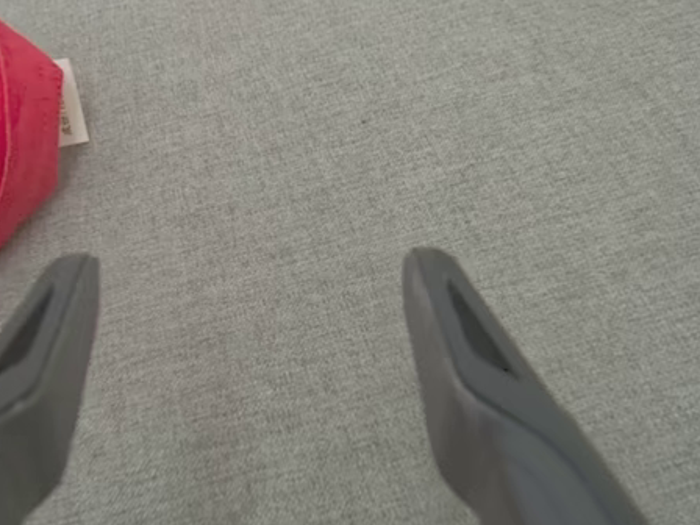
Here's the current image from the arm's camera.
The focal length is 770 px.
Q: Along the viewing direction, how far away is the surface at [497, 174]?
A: That's 21.0 cm.
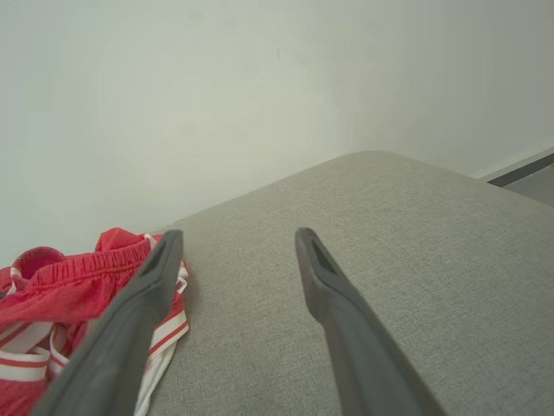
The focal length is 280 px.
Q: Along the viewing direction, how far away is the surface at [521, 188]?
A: That's 79.7 cm.
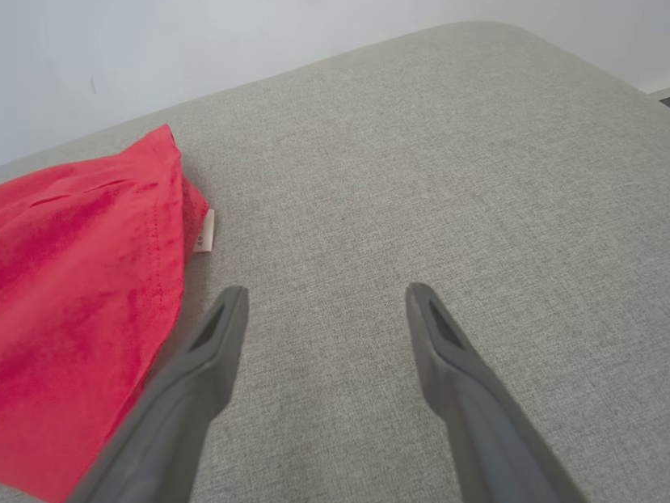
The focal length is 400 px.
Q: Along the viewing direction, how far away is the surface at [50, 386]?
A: That's 18.2 cm.
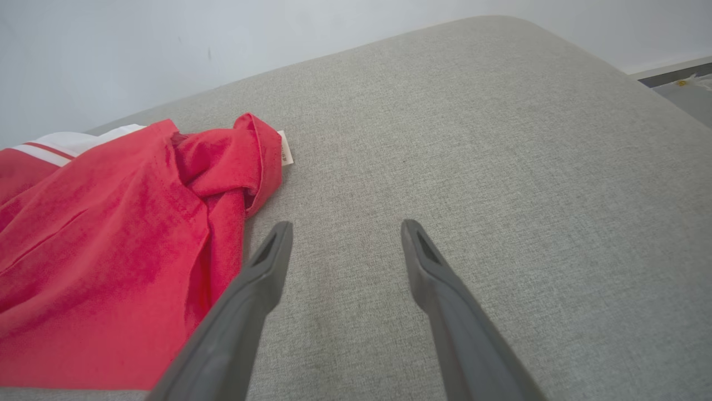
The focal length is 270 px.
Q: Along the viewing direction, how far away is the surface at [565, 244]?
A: That's 15.3 cm.
